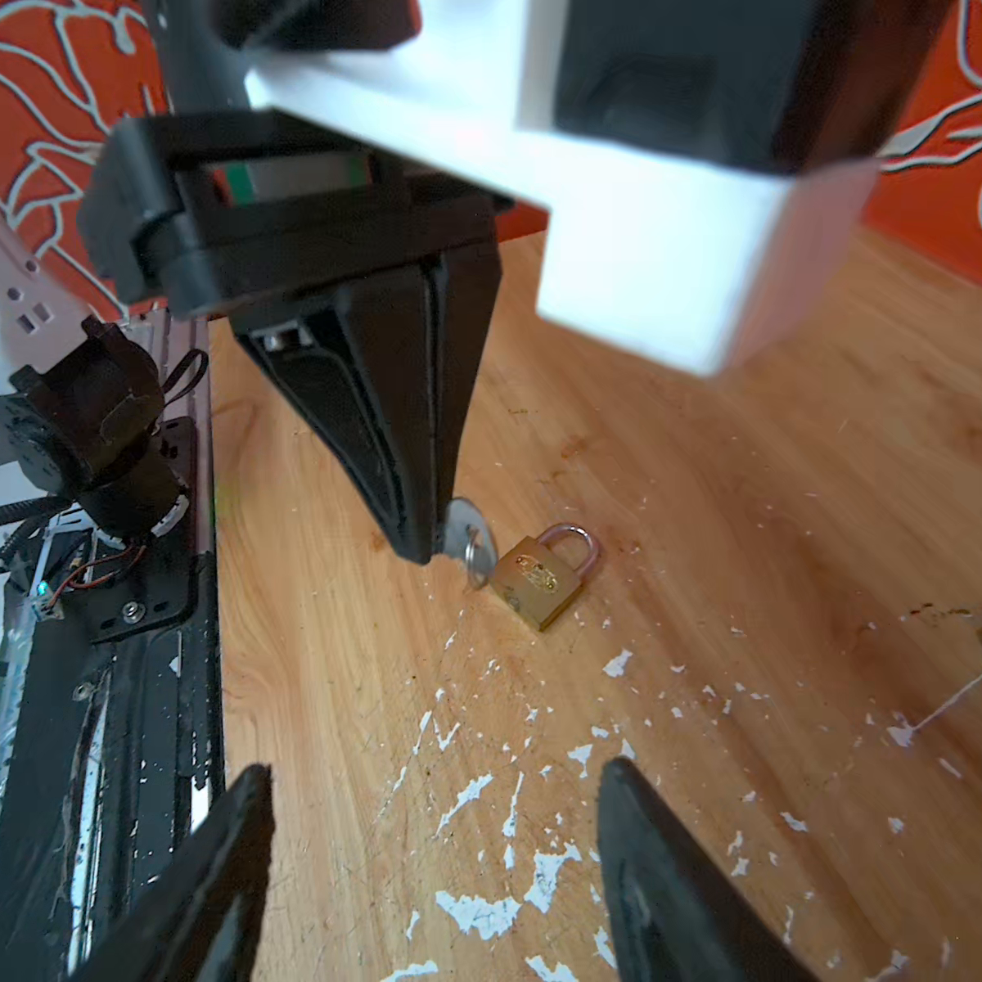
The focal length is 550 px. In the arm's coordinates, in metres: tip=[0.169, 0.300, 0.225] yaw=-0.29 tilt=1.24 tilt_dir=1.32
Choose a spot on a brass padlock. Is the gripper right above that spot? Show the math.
Brass padlock: pixel (534, 578)
Where the gripper would land: (482, 944)
Error right in the image ≈ 0.044 m
Error up in the image ≈ 0.167 m
Image right, in the arm's axes = (cos(yaw), sin(yaw)) = (cos(-0.29), sin(-0.29)) = (0.958, -0.286)
Image up, in the arm's axes = (-sin(yaw), cos(yaw)) = (0.286, 0.958)
Move = error right × image right + error up × image up = 0.044 × (0.958, -0.286) + 0.167 × (0.286, 0.958) = (0.090, 0.147) m
Target = tip + move = (0.169, 0.300) + (0.090, 0.147) = (0.259, 0.447) m
Distance to move = √(0.090² + 0.147²) = 0.172 m
Lined up (within 0.02 m)? 0.172 ≥ 0.02, so no
